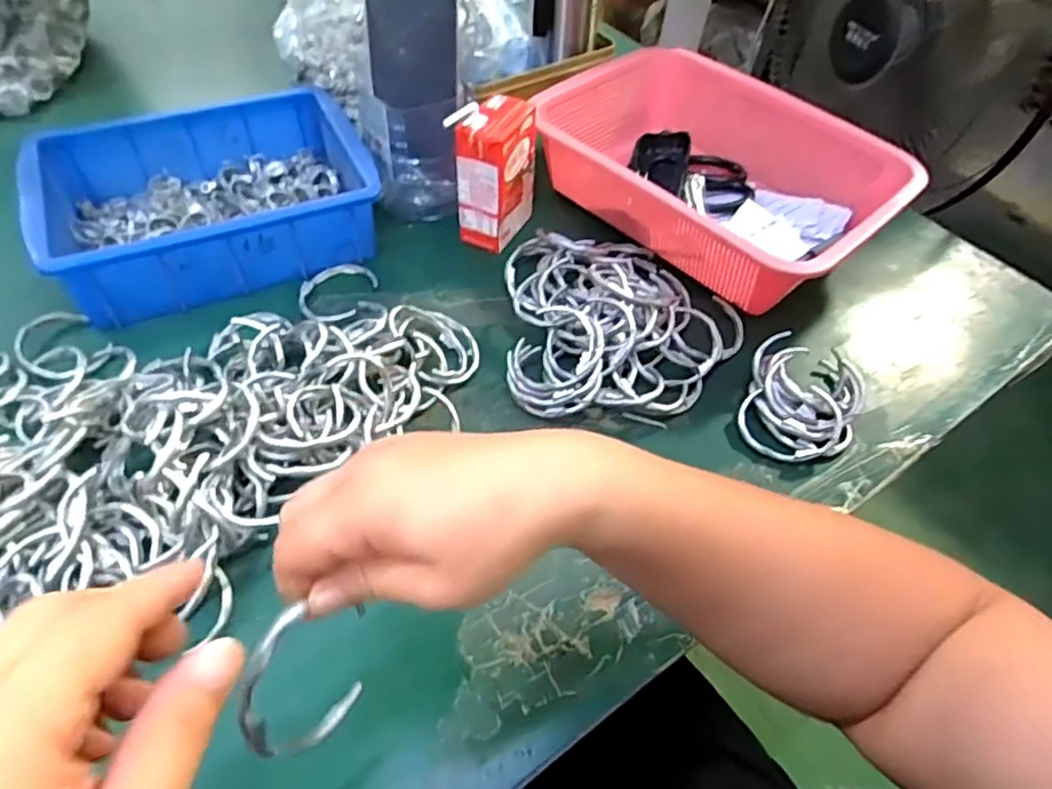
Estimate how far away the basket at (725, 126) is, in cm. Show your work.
Opposite edges: (539, 93), (854, 252)
True span ≈ 31.8 cm
Span in the image = √((854 - 539)² + (252 - 93)²) = 353 px
Focal length ≈ 650 px
Depth = focal length · true span / span in the image = 650 · 31.8 / 353 = 58.6 cm
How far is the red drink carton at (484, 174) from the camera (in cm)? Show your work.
Opposite edges: (481, 100), (501, 251)
True span ≈ 12.9 cm
Span in the image = √((501 - 481)² + (251 - 100)²) = 152 px
Depth = focal length · true span / span in the image = 650 · 12.9 / 152 = 55.2 cm
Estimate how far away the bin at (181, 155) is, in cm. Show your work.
Opposite edges: (22, 238), (377, 175)
True span ≈ 29.6 cm
Span in the image = √((377 - 22)² + (238 - 175)²) = 361 px
Depth = focal length · true span / span in the image = 650 · 29.6 / 361 = 53.3 cm
